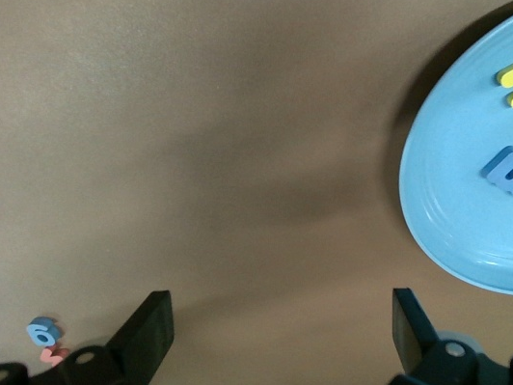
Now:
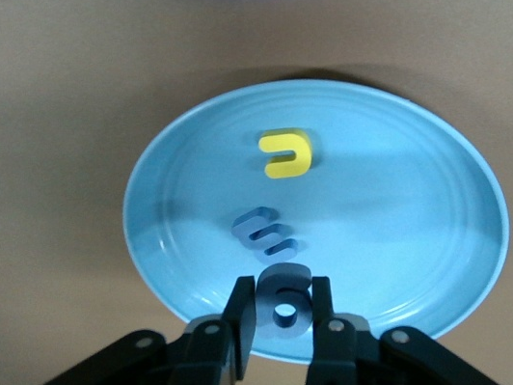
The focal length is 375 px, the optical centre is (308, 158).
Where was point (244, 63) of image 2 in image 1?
[468, 20]
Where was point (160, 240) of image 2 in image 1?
[427, 212]
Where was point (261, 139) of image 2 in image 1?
[503, 77]
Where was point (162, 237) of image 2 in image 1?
[429, 208]
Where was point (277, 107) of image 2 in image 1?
[511, 42]
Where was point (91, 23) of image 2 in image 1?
[335, 45]
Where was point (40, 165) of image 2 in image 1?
[309, 184]
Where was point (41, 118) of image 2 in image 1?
[306, 142]
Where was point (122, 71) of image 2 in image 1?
[366, 74]
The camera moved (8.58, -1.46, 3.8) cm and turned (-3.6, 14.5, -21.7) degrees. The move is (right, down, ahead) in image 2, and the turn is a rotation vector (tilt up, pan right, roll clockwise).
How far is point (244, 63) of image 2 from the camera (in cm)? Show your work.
Same point in image 1: (468, 20)
Lens distortion: small
Without the rotation = (468, 20) rotated by (3.6, -14.5, 21.7) degrees = (409, 54)
Parallax in x = 409 - 244 = 165 px
Pixels from centre = 409 - 308 = 101 px
Depth = (focal length * move right - pixels from centre * move ahead) / parallax = (375 * 8.58 - 101 * 3.8) / 165 = (3217.5 - 383.8) / 165 = 2833.7 / 165 = 17.2 cm
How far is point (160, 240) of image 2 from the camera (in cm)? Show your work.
Same point in image 1: (427, 212)
Lens distortion: small
Without the rotation = (427, 212) rotated by (3.6, -14.5, 21.7) degrees = (308, 208)
Parallax in x = 308 - 160 = 148 px
Pixels from centre = 308 - 308 = 0 px
Depth = (focal length * move right - pixels from centre * move ahead) / parallax = (375 * 8.58 - 0 * 3.8) / 148 = (3217.5 - 0) / 148 = 3217.5 / 148 = 21.7 cm
